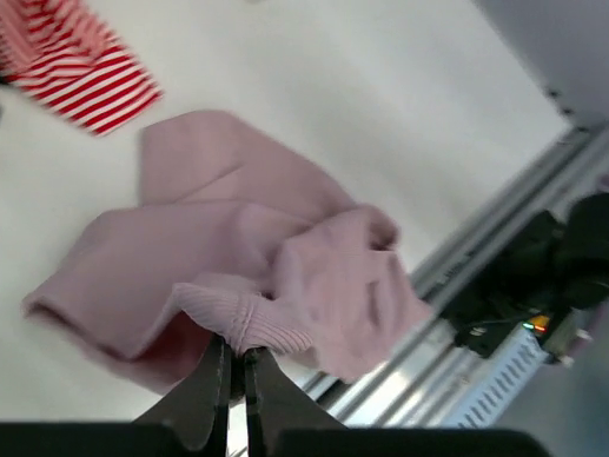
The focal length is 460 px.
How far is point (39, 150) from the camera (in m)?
0.390
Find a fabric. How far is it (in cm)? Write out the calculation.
Location: (245, 246)
Endpoints: (129, 209), (365, 372)
Apparent size = sqrt((365 - 129)**2 + (372 - 209)**2) = 287 px
Actual size ~ 24.7 cm
Depth = focal length * actual size / apparent size = 460 * 24.7 / 287 = 39.6 cm
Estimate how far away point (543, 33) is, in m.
0.606
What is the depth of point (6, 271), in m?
0.364
